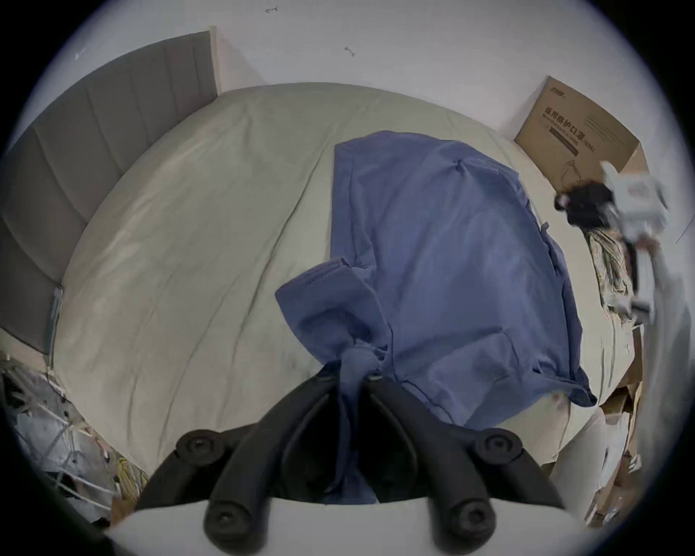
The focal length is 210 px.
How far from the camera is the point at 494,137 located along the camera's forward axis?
57.9cm

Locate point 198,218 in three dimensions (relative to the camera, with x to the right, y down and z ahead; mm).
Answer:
(-194, -78, 214)

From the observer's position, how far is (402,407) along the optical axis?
0.065 metres

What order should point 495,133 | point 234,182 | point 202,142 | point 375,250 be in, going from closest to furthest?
point 375,250
point 234,182
point 202,142
point 495,133

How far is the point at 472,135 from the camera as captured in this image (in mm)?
497

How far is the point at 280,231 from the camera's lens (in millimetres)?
218

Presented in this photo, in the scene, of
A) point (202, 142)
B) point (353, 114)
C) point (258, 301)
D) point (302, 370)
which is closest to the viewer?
point (302, 370)

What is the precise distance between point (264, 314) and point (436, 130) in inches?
23.56

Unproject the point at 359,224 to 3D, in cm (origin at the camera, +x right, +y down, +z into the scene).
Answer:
(1.4, -6.3, 23.1)

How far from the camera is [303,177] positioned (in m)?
0.264

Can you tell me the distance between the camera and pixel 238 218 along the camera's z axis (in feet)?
0.722

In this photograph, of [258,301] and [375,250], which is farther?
[375,250]

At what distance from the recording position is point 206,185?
244 millimetres

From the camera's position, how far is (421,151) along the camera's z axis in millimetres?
324

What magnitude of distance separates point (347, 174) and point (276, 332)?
0.233m

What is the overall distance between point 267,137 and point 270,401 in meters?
0.425

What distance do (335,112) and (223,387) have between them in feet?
1.894

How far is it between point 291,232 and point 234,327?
0.117m

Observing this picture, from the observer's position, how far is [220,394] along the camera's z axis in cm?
13.7

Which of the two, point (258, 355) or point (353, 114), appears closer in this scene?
point (258, 355)

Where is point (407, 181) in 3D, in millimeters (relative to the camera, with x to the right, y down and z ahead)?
(88, -145, 275)

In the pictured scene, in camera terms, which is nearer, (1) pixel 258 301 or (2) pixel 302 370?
(2) pixel 302 370

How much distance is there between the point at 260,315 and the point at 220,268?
71mm
